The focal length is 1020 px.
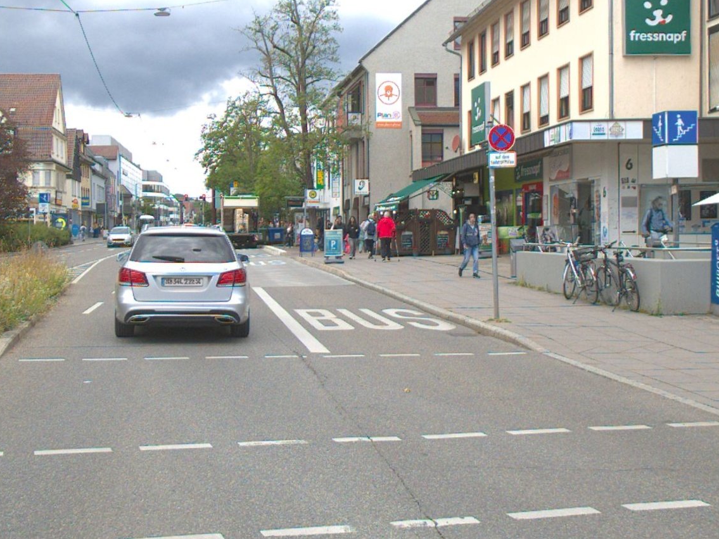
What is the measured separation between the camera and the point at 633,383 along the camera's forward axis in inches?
404

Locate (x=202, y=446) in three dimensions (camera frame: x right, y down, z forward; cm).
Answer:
(-107, 115, 697)

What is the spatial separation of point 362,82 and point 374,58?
3.55m

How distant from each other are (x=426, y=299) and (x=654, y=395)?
1030cm

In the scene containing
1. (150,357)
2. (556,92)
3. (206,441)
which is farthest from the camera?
(556,92)

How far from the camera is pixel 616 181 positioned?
2997cm

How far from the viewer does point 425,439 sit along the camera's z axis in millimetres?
7428

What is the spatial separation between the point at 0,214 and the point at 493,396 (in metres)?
57.9

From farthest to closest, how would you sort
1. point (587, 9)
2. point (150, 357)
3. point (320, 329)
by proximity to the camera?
point (587, 9)
point (320, 329)
point (150, 357)

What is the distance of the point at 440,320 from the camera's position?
16886 millimetres

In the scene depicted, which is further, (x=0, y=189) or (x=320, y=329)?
(x=0, y=189)

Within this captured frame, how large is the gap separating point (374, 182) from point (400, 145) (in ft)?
8.39

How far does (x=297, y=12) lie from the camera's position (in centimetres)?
5887

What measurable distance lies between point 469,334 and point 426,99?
4582 centimetres

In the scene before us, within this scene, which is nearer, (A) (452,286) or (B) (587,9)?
(A) (452,286)

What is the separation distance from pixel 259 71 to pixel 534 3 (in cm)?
2654

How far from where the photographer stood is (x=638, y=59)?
30.1 m

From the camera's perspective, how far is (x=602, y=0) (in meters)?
31.1

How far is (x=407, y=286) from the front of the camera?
76.9ft

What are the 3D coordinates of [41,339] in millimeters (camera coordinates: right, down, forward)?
(-4169, 880, 13240)

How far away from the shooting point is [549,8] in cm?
3576

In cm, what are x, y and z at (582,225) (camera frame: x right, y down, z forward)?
(742, -141, 3465)

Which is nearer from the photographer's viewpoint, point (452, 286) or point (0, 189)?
point (452, 286)
